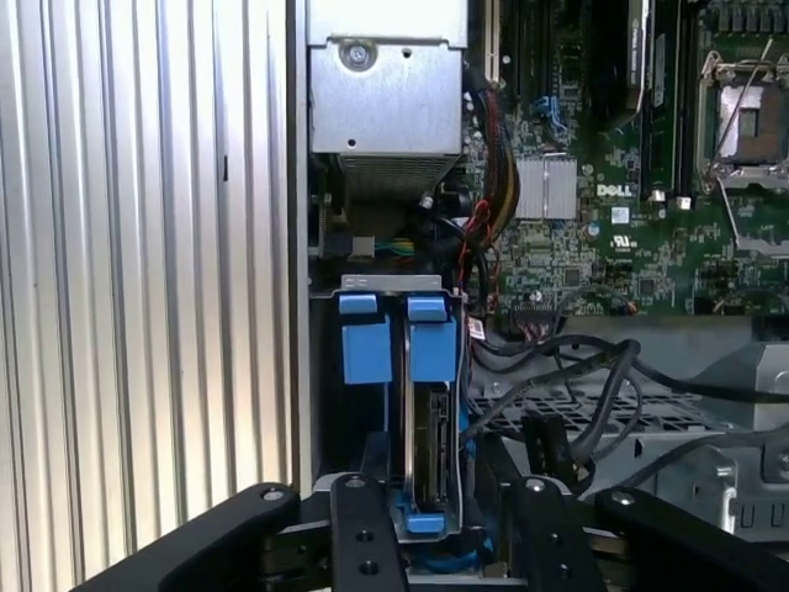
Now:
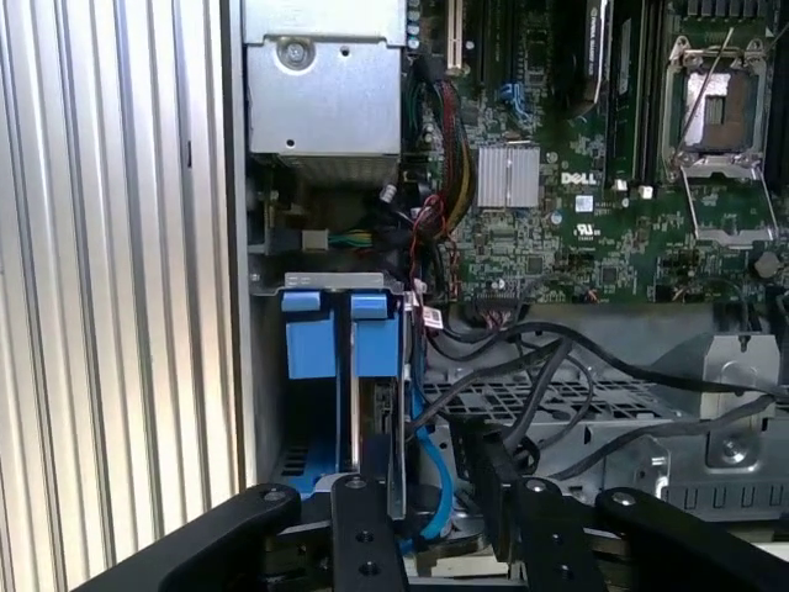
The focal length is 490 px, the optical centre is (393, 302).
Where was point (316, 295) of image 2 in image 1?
[372, 297]
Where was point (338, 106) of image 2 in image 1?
[399, 107]
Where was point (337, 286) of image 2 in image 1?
[392, 289]
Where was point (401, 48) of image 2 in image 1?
[462, 50]
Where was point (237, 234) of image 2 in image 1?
[297, 234]
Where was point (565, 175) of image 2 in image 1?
[601, 187]
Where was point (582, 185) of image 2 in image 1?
[618, 197]
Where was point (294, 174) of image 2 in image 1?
[344, 180]
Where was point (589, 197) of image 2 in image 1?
[625, 209]
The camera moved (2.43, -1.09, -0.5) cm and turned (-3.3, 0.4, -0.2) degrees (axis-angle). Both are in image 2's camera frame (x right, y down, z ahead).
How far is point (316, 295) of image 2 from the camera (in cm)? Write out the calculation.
Match in image 1: (372, 297)
Lens distortion: small
With the camera's turn undone = (372, 297) rotated by (3.3, -0.4, 0.2) degrees = (369, 269)
Disparity in x = 369 − 316 = 53 px
Pixels from centre = 369 − 393 = -24 px
Depth = (focal length × move right − pixels from centre × move ahead) / disparity = (490 × 2.43 − (-24) × (-0.5)) / 53 = (1190.7 − 12) / 53 = 1178.7 / 53 = 22.2 cm
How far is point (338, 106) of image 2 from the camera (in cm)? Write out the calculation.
Match in image 1: (399, 107)
Lens distortion: small
With the camera's turn undone = (399, 107) rotated by (3.3, -0.4, 0.2) degrees = (396, 74)
Disparity in x = 396 − 338 = 58 px
Pixels from centre = 396 − 393 = 3 px
Depth = (focal length × move right − pixels from centre × move ahead) / disparity = (490 × 2.43 − 3 × (-0.5)) / 58 = (1190.7 − (-1.5)) / 58 = 1192.2 / 58 = 20.6 cm
